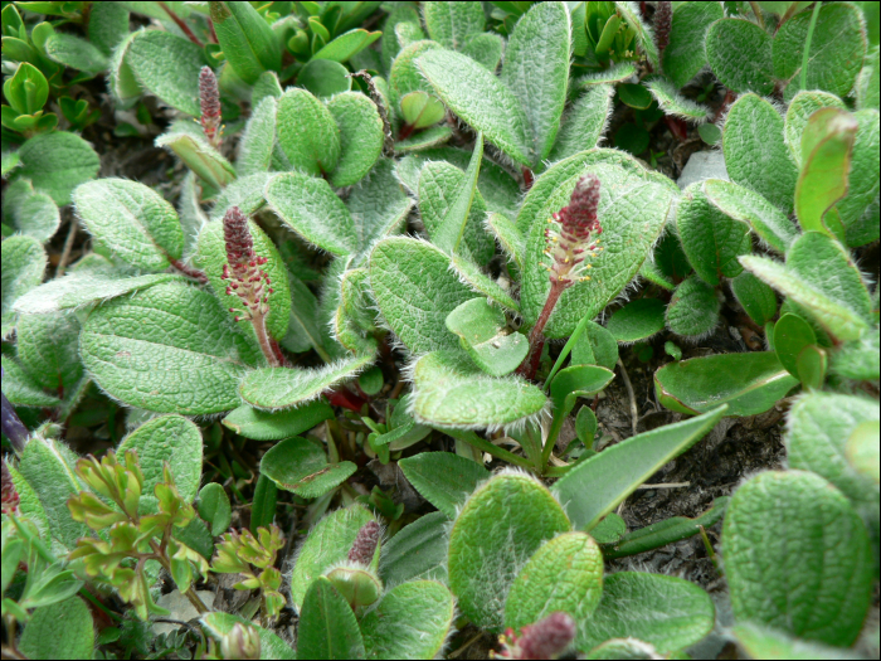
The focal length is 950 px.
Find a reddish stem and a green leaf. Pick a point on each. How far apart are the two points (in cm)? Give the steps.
Reddish stem: at (539, 329), depth ≈ 14.0 cm
Green leaf: at (168, 351), depth ≈ 15.1 cm
Difference in the image plane ≈ 5.8 cm
Depth difference = 15.1 - 14.0 = 1.1 cm
Total distance = √(difference in the image plane² + depth difference²) = √(5.8² + 1.1²) = 5.9 cm
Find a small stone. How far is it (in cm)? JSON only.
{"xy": [180, 608], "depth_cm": 14.7}
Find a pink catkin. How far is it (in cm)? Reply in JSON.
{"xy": [574, 233], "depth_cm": 12.5}
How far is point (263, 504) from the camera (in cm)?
15.0
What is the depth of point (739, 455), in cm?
14.3
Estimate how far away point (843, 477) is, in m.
0.112
